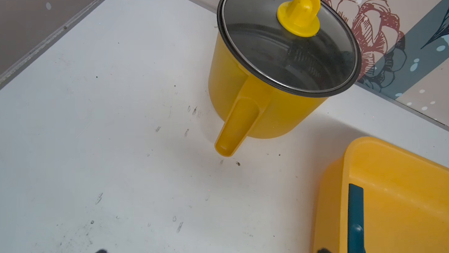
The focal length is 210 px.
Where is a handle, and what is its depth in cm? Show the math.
Position in the image: (252, 100)
Edges: (229, 111), (254, 125)
Apparent span = √((254 - 229)² + (125 - 111)²) = 29 px
Real span ≈ 2.8 cm
Distance = focal length · real span / apparent span = 210 · 2.8 / 29 = 20.3 cm
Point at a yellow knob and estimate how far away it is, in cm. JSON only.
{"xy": [297, 12], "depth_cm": 20.7}
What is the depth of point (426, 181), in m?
0.284
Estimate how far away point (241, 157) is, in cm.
29.5
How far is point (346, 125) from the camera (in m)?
0.357
